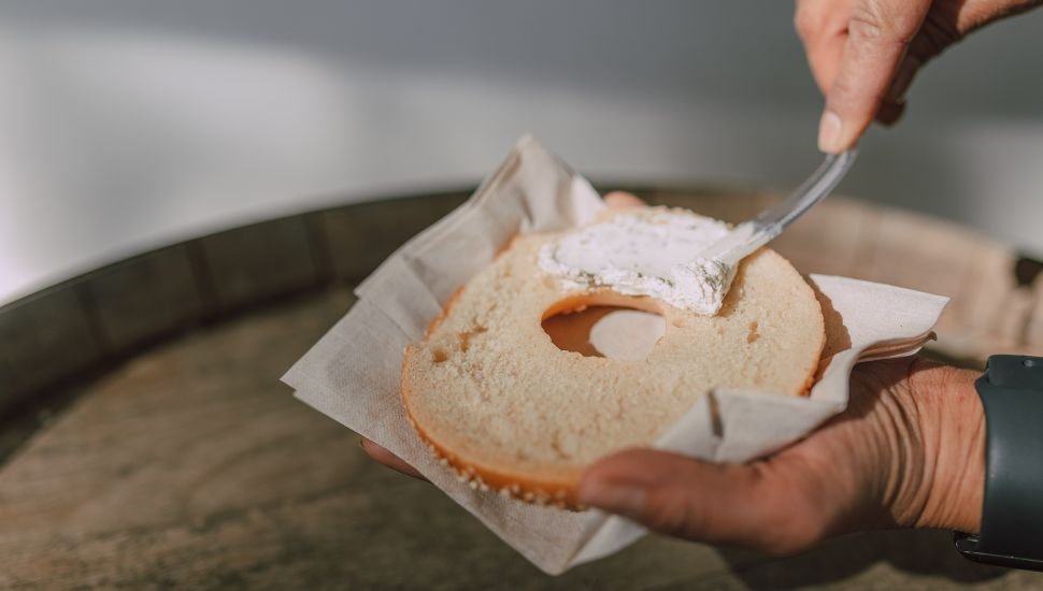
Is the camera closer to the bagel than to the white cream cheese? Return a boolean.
True
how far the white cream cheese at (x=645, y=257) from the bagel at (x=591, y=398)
The white cream cheese at (x=645, y=257) and the bagel at (x=591, y=398) sit about 52 millimetres from each other.
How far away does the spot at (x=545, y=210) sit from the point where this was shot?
The camera depth at the spot at (x=545, y=210) is 271 millimetres.
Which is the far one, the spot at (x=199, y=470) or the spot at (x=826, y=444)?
Of the pair the spot at (x=199, y=470) and the spot at (x=826, y=444), the one farther out is the spot at (x=199, y=470).
